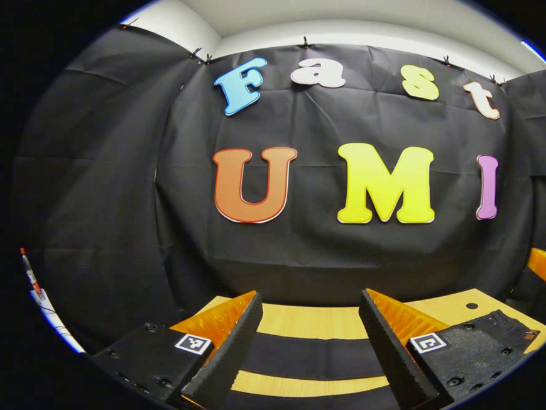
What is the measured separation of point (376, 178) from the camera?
632 millimetres

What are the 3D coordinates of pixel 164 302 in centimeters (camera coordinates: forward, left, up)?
(71.7, 52.0, -47.9)

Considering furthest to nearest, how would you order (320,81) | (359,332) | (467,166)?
(320,81) > (467,166) > (359,332)

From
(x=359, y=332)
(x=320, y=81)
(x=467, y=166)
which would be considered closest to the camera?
(x=359, y=332)

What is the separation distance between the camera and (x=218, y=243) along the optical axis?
747 mm

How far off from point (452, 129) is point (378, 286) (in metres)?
0.819

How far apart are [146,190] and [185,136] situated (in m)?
0.313

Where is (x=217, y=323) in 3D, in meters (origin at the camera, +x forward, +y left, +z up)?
(0.088, 0.034, -0.070)

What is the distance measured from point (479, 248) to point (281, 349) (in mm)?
892

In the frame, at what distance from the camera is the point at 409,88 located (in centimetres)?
62.2

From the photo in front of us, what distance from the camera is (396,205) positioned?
61.4 centimetres

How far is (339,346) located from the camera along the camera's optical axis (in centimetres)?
34.1

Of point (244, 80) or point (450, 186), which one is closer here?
point (450, 186)

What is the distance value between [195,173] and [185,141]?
0.615ft

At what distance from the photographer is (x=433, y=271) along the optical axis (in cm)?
54.2

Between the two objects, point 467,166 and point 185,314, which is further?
point 185,314

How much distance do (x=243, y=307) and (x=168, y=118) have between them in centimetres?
102.7

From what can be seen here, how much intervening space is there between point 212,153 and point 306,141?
37.8 cm

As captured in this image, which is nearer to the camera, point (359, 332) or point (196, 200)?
point (359, 332)

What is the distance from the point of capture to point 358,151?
0.650 m

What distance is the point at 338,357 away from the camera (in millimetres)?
299

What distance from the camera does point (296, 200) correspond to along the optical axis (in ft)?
2.307

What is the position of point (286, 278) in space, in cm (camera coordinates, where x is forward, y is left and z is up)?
(67.7, -4.1, -29.7)
